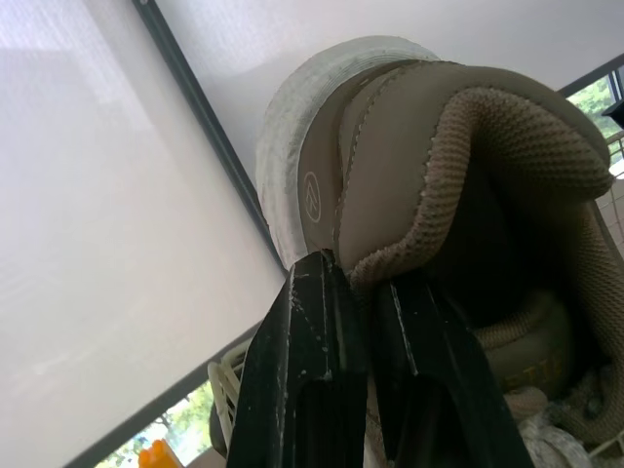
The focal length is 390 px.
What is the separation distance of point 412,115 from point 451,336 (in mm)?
38

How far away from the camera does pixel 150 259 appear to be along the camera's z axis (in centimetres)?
56.5

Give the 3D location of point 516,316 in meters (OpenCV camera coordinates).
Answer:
(0.048, 0.020, 0.090)

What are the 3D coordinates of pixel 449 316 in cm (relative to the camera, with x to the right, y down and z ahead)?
(2.2, 1.4, 6.2)

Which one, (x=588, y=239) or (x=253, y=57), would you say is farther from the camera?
(x=253, y=57)

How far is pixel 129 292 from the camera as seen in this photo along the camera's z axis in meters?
0.56

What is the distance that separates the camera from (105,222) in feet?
1.74

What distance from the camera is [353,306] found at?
0.216ft

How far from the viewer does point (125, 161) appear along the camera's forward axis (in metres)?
0.52

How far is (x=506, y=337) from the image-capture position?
0.287ft

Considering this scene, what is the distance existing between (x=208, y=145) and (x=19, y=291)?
318mm

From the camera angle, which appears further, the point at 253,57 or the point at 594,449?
the point at 253,57

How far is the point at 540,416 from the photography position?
82 millimetres

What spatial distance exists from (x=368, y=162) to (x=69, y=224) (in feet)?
1.81

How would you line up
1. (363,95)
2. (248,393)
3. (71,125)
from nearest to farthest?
(248,393) → (363,95) → (71,125)

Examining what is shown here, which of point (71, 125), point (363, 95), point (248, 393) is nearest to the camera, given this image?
point (248, 393)

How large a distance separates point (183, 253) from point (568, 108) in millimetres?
577

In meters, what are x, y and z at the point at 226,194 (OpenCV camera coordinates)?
(-0.136, -0.058, 0.598)

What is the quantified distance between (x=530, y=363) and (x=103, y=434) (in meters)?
0.67

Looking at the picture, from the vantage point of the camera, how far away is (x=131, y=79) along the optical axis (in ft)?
1.67

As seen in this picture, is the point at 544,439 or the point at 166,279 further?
the point at 166,279

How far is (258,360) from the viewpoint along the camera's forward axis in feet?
0.21

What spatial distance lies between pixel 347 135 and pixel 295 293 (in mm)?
40
